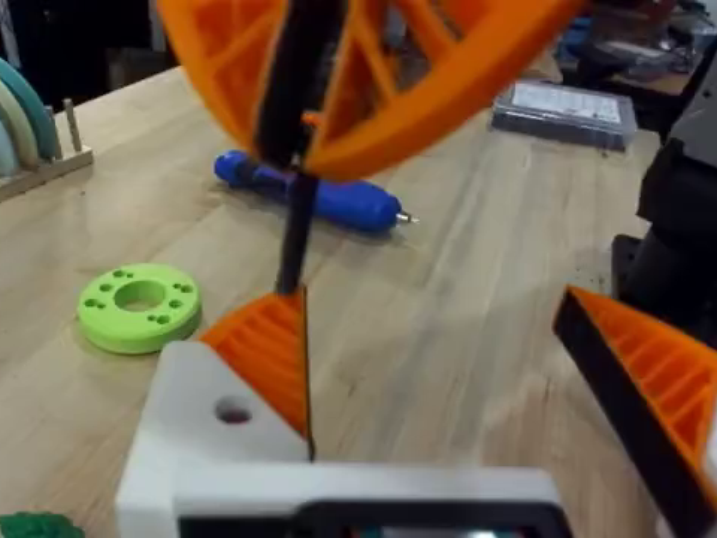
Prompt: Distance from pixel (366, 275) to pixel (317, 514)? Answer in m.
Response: 0.389 meters

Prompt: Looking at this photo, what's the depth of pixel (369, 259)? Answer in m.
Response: 0.510 meters

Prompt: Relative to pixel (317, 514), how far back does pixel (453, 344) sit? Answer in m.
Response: 0.327 meters

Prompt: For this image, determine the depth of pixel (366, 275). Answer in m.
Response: 0.489 meters

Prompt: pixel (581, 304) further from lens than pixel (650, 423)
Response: yes

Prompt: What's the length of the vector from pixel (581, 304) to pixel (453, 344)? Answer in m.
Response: 0.247 meters

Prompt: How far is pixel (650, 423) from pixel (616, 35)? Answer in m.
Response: 1.819 meters

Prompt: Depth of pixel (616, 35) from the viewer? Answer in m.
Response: 1.685 meters

